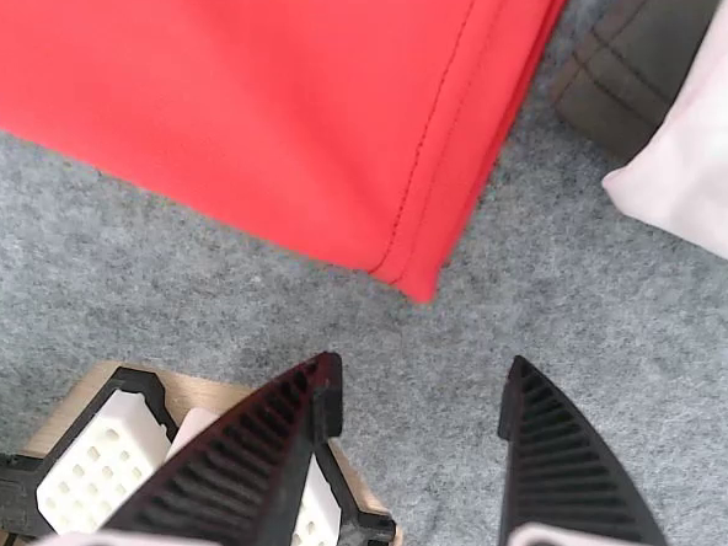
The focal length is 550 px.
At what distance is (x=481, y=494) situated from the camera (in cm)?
21.0

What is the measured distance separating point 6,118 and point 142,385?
0.309 feet

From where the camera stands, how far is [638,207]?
0.440 feet

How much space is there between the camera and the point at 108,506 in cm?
19.7

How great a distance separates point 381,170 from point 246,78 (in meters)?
0.04

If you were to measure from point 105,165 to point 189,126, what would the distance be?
0.094ft

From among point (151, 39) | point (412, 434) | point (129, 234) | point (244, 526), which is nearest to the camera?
point (244, 526)

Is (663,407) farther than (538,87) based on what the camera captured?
Yes

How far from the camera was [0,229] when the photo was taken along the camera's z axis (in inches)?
6.93

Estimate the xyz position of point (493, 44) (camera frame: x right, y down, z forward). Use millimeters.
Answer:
(32, -57, 139)

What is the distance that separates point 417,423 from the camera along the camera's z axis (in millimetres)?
198

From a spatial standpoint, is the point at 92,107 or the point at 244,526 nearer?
the point at 244,526

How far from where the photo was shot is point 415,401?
0.635 feet

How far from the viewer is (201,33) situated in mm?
141

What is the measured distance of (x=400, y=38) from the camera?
5.53 inches

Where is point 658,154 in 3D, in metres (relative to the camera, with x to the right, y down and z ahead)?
(0.063, -0.025, 0.118)

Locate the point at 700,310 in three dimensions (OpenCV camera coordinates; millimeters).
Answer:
(106, 12, 172)

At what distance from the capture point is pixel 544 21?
13.8 centimetres

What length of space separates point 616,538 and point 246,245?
12.8 centimetres

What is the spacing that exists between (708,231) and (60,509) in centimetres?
22.1

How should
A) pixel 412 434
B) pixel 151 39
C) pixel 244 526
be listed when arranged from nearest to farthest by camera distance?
pixel 244 526 → pixel 151 39 → pixel 412 434

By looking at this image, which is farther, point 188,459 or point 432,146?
point 432,146

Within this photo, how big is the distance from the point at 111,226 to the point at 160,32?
0.203 ft
